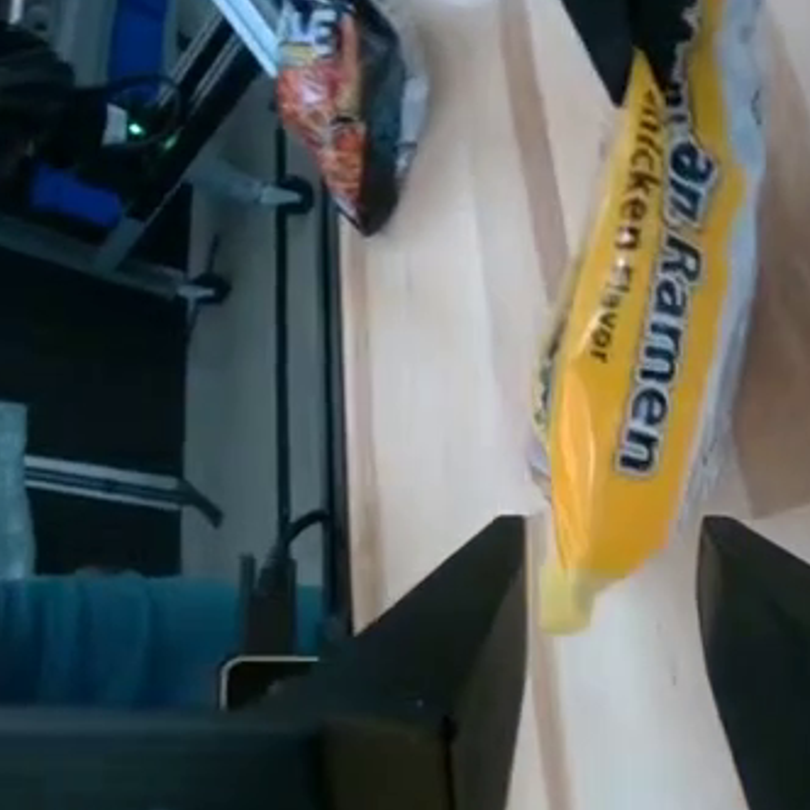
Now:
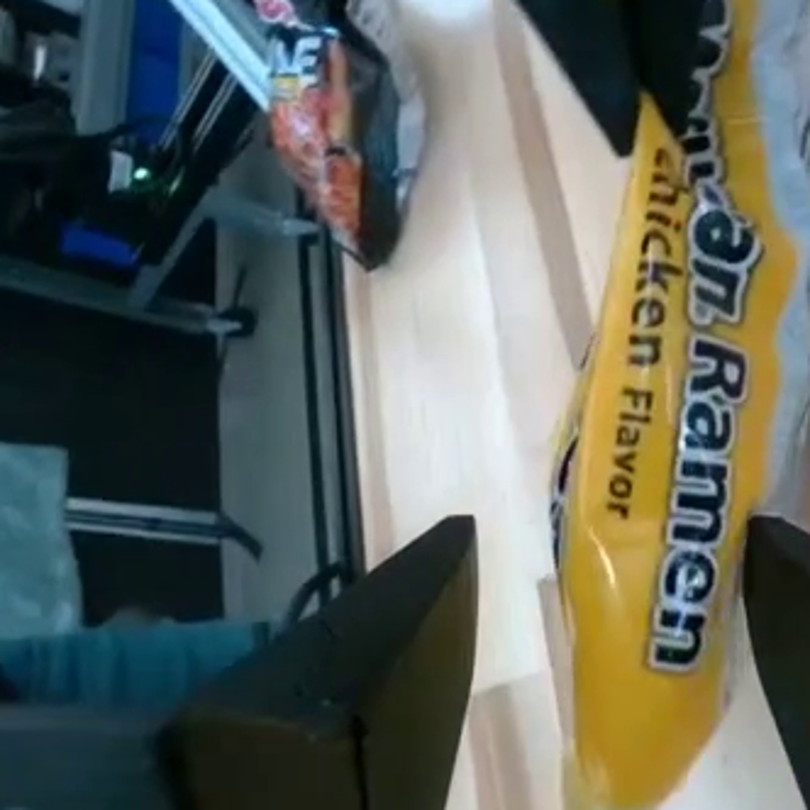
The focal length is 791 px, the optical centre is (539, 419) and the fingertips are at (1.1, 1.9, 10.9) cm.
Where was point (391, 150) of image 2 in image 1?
[395, 122]
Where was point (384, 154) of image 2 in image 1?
[387, 126]
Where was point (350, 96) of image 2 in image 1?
[360, 68]
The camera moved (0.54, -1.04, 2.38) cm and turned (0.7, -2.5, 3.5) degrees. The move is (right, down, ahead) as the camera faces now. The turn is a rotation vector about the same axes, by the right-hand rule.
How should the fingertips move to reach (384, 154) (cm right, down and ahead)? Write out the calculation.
Same point in image 1: (387, 126)
Lens distortion: small
Corrected for the turn = (387, 126) rotated by (-0.7, 2.5, -3.5) degrees = (406, 148)
Parallax in x = 406 - 384 = 22 px
Pixels from centre = 406 - 539 = -133 px
Depth = (focal length * move right - pixels from centre * move ahead) / parallax = (791 * 0.54 - (-133) * 2.38) / 22 = (427.14 - (-316.54)) / 22 = 743.68 / 22 = 33.8 cm
Right of the camera = (x - centre x) * depth / focal length = (384 - 539) * 33.8 / 791 = -6.6 cm
Down from the camera = (y - centre y) * depth / focal length = (154 - 419) * 33.8 / 791 = -11.3 cm
Offset = (right, down, depth) - fingertips = (-6.6, -11.3, 33.8) - (1.1, 1.9, 10.9) = (-7.7, -13.2, 22.9) cm
Would closing now pinch that exact spot? no
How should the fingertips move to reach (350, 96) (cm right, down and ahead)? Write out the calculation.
Same point in image 1: (360, 68)
Lens distortion: small
Corrected for the turn = (360, 68) rotated by (-0.7, 2.5, -3.5) degrees = (376, 93)
Parallax in x = 376 - 350 = 26 px
Pixels from centre = 376 - 539 = -163 px
Depth = (focal length * move right - pixels from centre * move ahead) / parallax = (791 * 0.54 - (-163) * 2.38) / 26 = (427.14 - (-387.94)) / 26 = 815.08 / 26 = 31.3 cm
Right of the camera ≈ -7.6 cm
Down from the camera ≈ -12.9 cm
Offset = (right, down, depth) - fingertips = (-7.6, -12.9, 31.3) - (1.1, 1.9, 10.9) = (-8.7, -14.8, 20.4) cm
Would closing now pinch that exact spot? no
